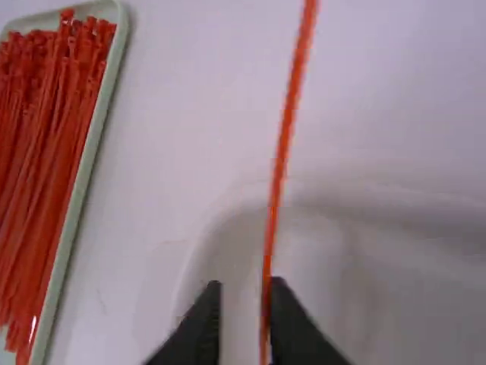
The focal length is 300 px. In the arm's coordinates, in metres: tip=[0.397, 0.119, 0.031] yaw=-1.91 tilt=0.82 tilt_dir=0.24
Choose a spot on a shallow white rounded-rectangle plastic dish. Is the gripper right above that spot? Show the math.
Shallow white rounded-rectangle plastic dish: pixel (110, 11)
Going straight down, the gripper lands at: (246, 295)
Offset right in the image: about -0.176 m
Offset up in the image: about 0.233 m
Image right, in the arm's axes = (cos(yaw), sin(yaw)) = (cos(-1.91), sin(-1.91)) = (-0.333, -0.943)
Image up, in the arm's axes = (-sin(yaw), cos(yaw)) = (0.943, -0.333)
Move = offset right * image right + offset up * image up = -0.176 * (-0.333, -0.943) + 0.233 * (0.943, -0.333) = (0.278, 0.088) m
Goal = tip + move = (0.397, 0.119) + (0.278, 0.088) = (0.675, 0.207) m
Distance to move = sqrt(0.278^2 + 0.088^2) = 0.292 m
Lined up (within 0.02 m)? 0.292 >= 0.02, so no
